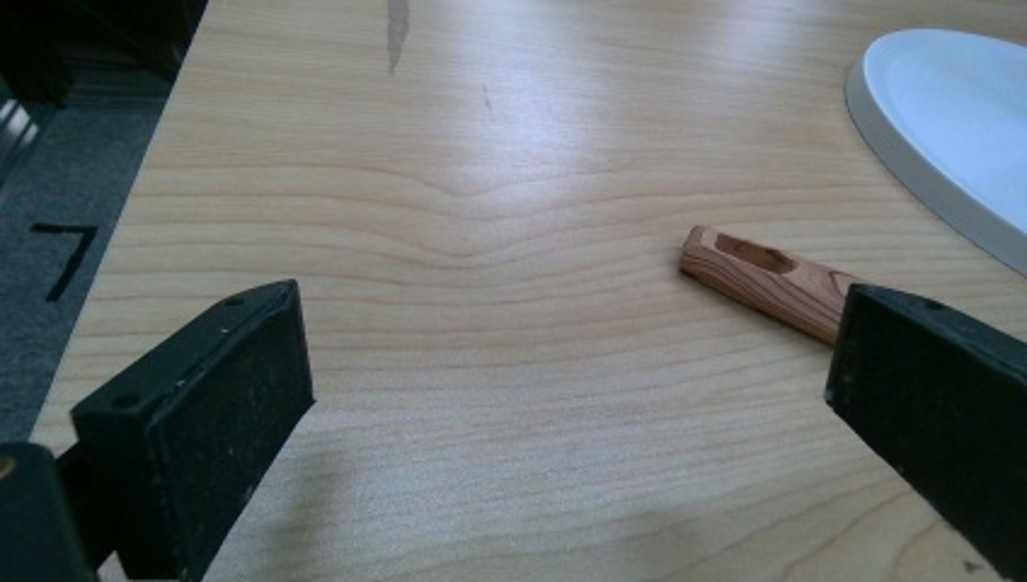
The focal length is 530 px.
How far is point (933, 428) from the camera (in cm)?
7.2
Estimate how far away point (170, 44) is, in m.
1.169
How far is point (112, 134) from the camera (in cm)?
111.8
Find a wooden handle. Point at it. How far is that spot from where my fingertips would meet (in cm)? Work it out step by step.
Where the fingertips would meet: at (561, 321), depth ≈ 11.2 cm
Wooden handle: at (785, 284), depth ≈ 14.2 cm
Ahead = object depth - fingertip depth = 14.2 - 11.2 = 3.0 cm
Right of the fingertips ≈ 6.4 cm
Down from the fingertips ≈ -0.8 cm
Straight-line distance = √(ahead² + right² + down²) = √(3.0² + 6.4² + (-0.8)²) = 7.1 cm
